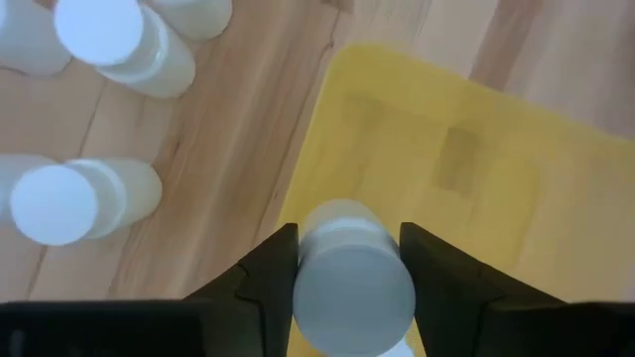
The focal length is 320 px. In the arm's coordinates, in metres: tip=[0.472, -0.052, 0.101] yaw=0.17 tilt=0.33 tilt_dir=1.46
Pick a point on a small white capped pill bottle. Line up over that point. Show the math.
Small white capped pill bottle: pixel (353, 278)
Spot straight below the gripper: (350, 235)
Error right in the picture ≈ -0.004 m
Error up in the picture ≈ -0.006 m
Picture right, in the arm's axes = (cos(yaw), sin(yaw)) = (cos(0.17), sin(0.17)) = (0.986, 0.169)
Picture up, in the arm's axes = (-sin(yaw), cos(yaw)) = (-0.169, 0.986)
Move = error right × picture right + error up × picture up = -0.004 × (0.986, 0.169) + (-0.006) × (-0.169, 0.986) = (-0.003, -0.007) m
New position = tip + move = (0.472, -0.052) + (-0.003, -0.007) = (0.469, -0.059) m
Distance to move = √((-0.003)² + (-0.007)²) = 0.008 m
Lined up before moving (within 0.02 m)? 0.008 < 0.02, so yes
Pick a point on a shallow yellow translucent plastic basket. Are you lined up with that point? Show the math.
Shallow yellow translucent plastic basket: pixel (476, 170)
Spot straight below the gripper: (350, 235)
Error right in the picture ≈ 0.112 m
Error up in the picture ≈ 0.021 m
Picture right, in the arm's axes = (cos(yaw), sin(yaw)) = (cos(0.17), sin(0.17)) = (0.986, 0.169)
Picture up, in the arm's axes = (-sin(yaw), cos(yaw)) = (-0.169, 0.986)
Move = error right × picture right + error up × picture up = 0.112 × (0.986, 0.169) + 0.021 × (-0.169, 0.986) = (0.107, 0.040) m
New position = tip + move = (0.472, -0.052) + (0.107, 0.040) = (0.579, -0.012) m
Distance to move = √(0.107² + 0.040²) = 0.114 m
Lined up (within 0.02 m)? 0.114 ≥ 0.02, so no
